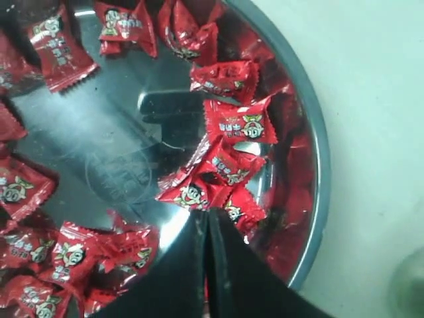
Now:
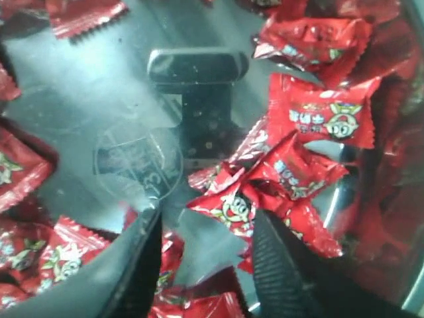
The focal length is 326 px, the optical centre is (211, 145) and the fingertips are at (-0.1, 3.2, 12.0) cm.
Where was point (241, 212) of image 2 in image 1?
[194, 197]
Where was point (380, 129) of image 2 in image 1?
[281, 130]
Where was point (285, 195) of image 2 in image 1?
[224, 182]
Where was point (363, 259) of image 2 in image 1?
[289, 224]
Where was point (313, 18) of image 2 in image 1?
[223, 62]
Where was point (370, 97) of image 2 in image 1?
[266, 108]
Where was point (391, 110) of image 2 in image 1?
[286, 117]
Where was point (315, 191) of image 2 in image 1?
[245, 177]
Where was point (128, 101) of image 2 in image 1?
[105, 130]
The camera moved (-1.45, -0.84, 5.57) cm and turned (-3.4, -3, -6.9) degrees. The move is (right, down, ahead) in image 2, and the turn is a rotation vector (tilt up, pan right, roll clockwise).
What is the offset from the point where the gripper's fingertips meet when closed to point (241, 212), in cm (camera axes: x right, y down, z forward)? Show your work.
Match in image 1: (194, 197)
Lens distortion: small
Without the rotation = (194, 197) rotated by (3.4, 3, 6.9) degrees = (206, 176)
Shift in y = 176 − 212 = -36 px
Pixels from centre = 176 − 145 = 31 px
Depth = (focal length × move down − pixels from centre × move ahead) ÷ shift = (326 × (-0.84) − 31 × 5.57) ÷ (-36) = (-273.84 − 172.67) ÷ (-36) = -446.51 ÷ (-36) = 12.4 cm
Right of the camera = (x − centre x) × depth ÷ focal length = (241 − 211) × 12.4 ÷ 326 = 1.1 cm
Down from the camera = (y − centre y) × depth ÷ focal length = (212 − 145) × 12.4 ÷ 326 = 2.5 cm
Offset = (right, down, depth) − fingertips = (1.1, 2.5, 12.4) − (-0.1, 3.2, 12.0) = (1.2, -0.7, 0.4) cm
Is that point where the fingertips would close? maybe
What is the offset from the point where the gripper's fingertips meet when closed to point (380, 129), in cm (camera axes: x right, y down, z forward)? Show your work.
Match in image 1: (281, 130)
Lens distortion: small
Without the rotation = (281, 130) rotated by (3.4, 3, 6.9) degrees = (302, 120)
Shift in x = 302 − 380 = -78 px
Pixels from centre = 302 − 211 = 91 px
Depth = (focal length × move right − pixels from centre × move ahead) ÷ shift = (326 × (-1.45) − 91 × 5.57) ÷ (-78) = (-472.7 − 506.87) ÷ (-78) = -979.57 ÷ (-78) = 12.6 cm
Right of the camera = (x − centre x) × depth ÷ focal length = (380 − 211) × 12.6 ÷ 326 = 6.5 cm
Down from the camera = (y − centre y) × depth ÷ focal length = (129 − 145) × 12.6 ÷ 326 = -0.6 cm
Offset = (right, down, depth) − fingertips = (6.5, -0.6, 12.6) − (-0.1, 3.2, 12.0) = (6.6, -3.8, 0.6) cm
Is that point where the fingertips would close? no
